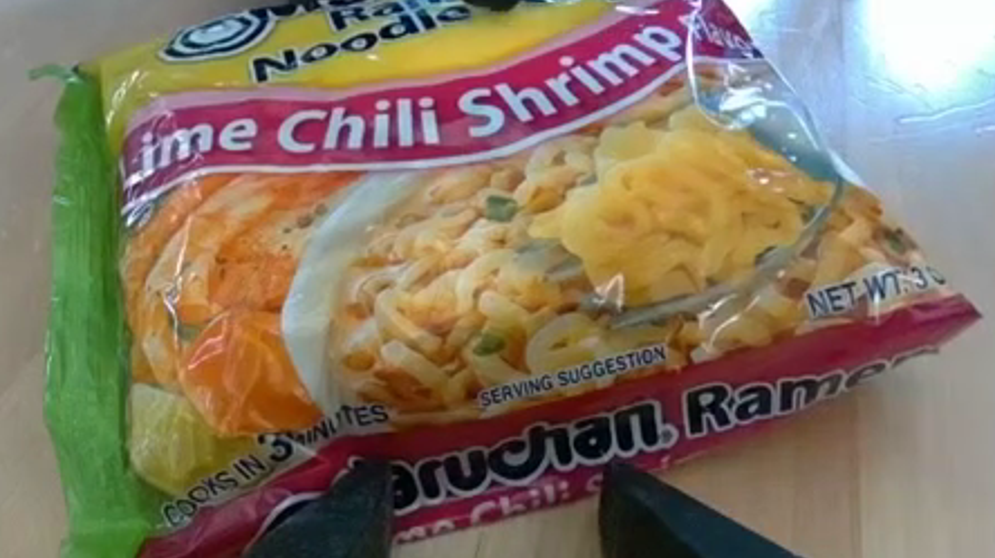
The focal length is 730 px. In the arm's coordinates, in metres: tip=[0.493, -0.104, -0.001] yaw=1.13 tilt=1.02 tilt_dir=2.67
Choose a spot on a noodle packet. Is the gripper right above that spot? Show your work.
Noodle packet: pixel (480, 245)
Where the gripper would land: (492, 490)
Offset right in the image ≈ -0.004 m
Offset up in the image ≈ 0.022 m
Image right, in the arm's axes = (cos(yaw), sin(yaw)) = (cos(1.13), sin(1.13)) = (0.427, 0.904)
Image up, in the arm's axes = (-sin(yaw), cos(yaw)) = (-0.904, 0.427)
Move = offset right * image right + offset up * image up = -0.004 * (0.427, 0.904) + 0.022 * (-0.904, 0.427) = (-0.022, 0.006) m
New position = tip + move = (0.493, -0.104) + (-0.022, 0.006) = (0.471, -0.098) m
Distance to move = sqrt((-0.022)^2 + 0.006^2) = 0.023 m
Lined up (within 0.02 m)? 0.023 >= 0.02, so no
